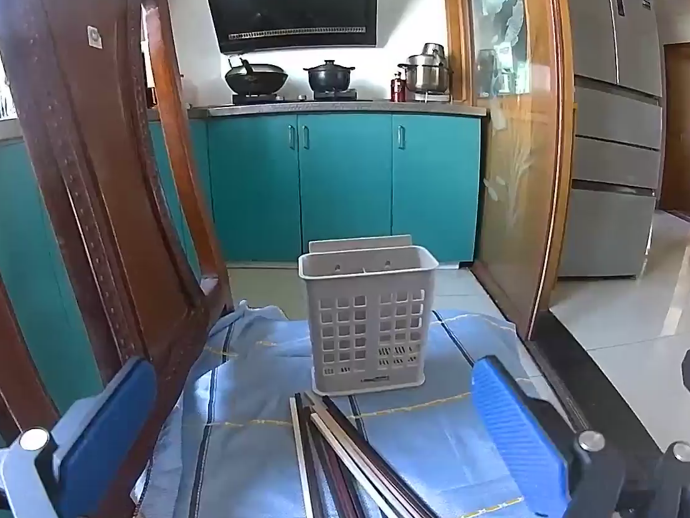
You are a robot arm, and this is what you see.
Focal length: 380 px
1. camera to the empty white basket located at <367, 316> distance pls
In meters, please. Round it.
0.39 meters.
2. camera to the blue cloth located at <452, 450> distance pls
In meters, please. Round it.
0.32 meters.
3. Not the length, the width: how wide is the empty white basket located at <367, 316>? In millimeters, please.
132 millimeters.
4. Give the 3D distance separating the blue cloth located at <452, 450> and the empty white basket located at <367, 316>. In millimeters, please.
166 millimeters.
